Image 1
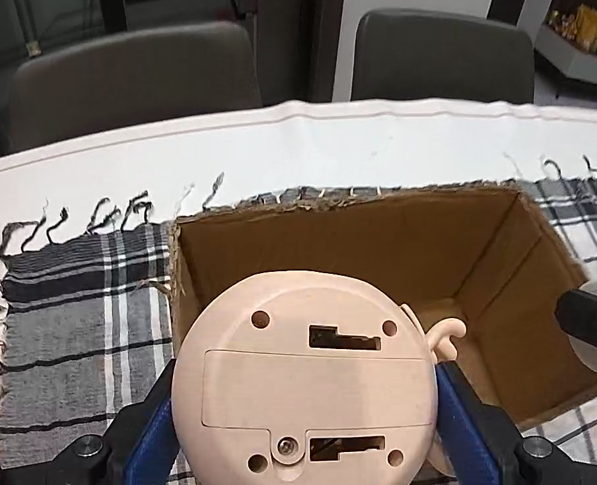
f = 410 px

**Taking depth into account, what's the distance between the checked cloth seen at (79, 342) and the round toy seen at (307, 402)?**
315 mm

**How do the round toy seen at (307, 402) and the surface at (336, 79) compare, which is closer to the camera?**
the round toy seen at (307, 402)

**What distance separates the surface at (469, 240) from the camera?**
279 mm

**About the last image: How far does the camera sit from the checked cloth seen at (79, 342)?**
323 mm

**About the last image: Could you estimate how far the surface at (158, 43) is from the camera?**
481 mm

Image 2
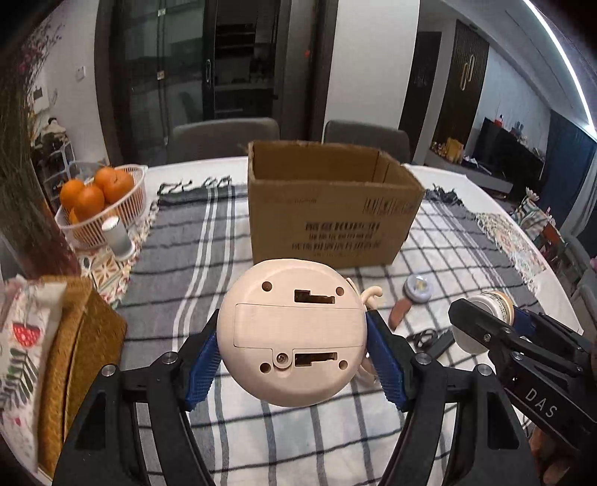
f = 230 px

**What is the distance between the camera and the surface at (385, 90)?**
1201 mm

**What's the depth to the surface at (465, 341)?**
110 mm

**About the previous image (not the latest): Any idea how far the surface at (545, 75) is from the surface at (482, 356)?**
2743 mm

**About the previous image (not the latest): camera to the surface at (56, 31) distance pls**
1112 mm

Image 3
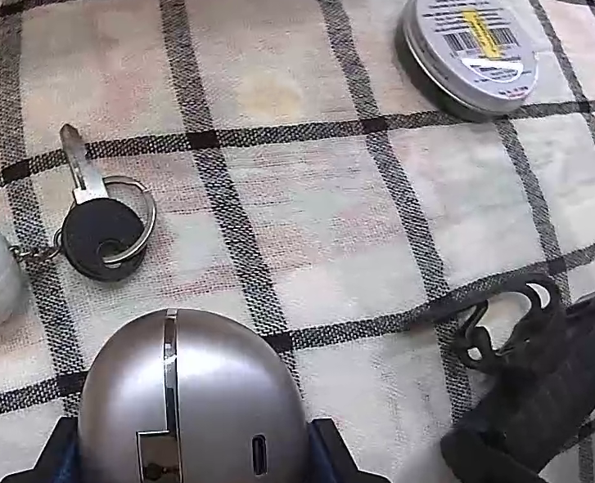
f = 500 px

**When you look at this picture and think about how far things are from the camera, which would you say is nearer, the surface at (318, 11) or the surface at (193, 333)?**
the surface at (193, 333)

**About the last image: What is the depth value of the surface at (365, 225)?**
143 mm

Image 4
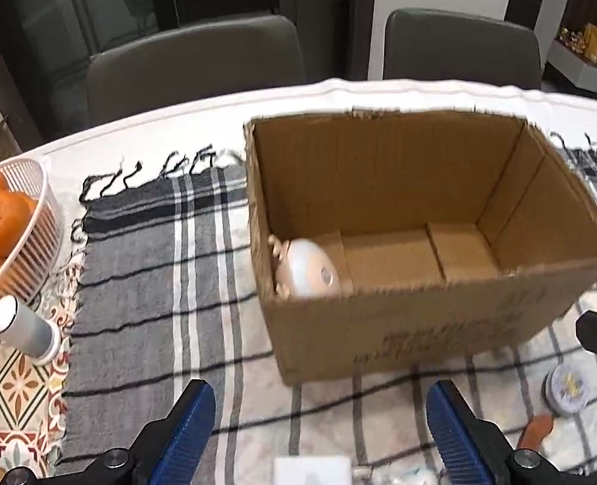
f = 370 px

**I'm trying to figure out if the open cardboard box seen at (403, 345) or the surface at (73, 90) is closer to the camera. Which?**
the open cardboard box seen at (403, 345)

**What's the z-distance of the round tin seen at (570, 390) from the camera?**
244 mm

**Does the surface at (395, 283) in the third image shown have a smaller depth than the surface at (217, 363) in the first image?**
no

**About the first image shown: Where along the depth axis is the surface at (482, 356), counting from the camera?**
323 mm

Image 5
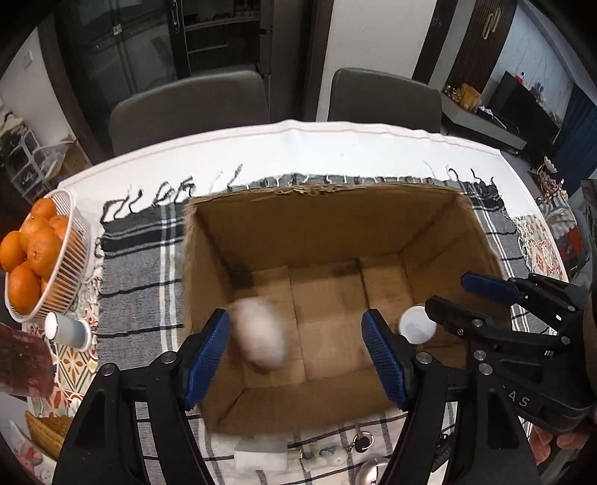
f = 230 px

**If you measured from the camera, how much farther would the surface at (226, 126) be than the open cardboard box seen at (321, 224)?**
228 mm

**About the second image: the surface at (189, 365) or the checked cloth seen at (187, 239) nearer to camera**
the surface at (189, 365)

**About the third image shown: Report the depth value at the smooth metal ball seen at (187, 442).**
90 mm

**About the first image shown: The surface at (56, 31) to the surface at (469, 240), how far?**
1492 mm

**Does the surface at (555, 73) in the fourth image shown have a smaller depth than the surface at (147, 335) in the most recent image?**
no

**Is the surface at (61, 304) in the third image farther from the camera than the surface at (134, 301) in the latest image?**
no

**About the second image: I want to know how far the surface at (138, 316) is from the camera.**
266 mm

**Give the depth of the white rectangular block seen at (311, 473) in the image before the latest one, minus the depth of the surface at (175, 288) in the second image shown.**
-102 mm

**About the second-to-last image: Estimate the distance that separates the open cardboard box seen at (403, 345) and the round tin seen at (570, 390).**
182 mm

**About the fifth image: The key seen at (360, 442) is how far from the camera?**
193 mm

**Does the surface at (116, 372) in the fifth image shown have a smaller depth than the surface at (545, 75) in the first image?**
yes

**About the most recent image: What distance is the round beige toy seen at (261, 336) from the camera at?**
187 mm

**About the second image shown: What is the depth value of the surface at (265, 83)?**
2622 mm

